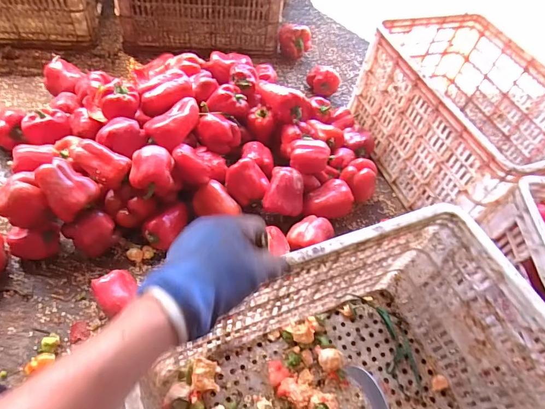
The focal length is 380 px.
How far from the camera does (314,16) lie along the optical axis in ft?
4.549

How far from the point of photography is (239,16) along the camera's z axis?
1.133m

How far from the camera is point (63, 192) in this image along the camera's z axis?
657 mm

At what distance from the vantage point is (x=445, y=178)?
789 mm

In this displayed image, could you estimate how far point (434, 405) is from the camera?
0.637m

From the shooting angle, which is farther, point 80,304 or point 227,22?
point 227,22

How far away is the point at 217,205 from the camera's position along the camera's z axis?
78.7 centimetres

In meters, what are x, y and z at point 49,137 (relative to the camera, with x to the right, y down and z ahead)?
(-0.509, -0.152, 0.847)

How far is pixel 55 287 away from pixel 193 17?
2.796ft

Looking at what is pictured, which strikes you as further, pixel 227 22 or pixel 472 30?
pixel 227 22

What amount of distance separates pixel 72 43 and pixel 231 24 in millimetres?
494

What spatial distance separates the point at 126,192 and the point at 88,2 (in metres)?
0.751

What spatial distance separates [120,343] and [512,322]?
52.7 cm

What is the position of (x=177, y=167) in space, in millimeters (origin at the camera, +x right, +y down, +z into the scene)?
(-192, -75, 758)

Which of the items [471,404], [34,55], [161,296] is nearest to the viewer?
[161,296]

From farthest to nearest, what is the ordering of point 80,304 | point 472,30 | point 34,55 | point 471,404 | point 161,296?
point 34,55, point 472,30, point 80,304, point 471,404, point 161,296

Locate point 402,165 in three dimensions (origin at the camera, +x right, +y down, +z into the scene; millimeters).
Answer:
(310, -92, 905)

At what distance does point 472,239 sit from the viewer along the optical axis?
56.6 centimetres

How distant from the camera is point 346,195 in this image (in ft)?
2.780

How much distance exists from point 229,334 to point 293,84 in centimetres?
80.4

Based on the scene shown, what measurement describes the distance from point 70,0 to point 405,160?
1028 millimetres

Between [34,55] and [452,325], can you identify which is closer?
[452,325]

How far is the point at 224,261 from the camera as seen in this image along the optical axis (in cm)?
31.5
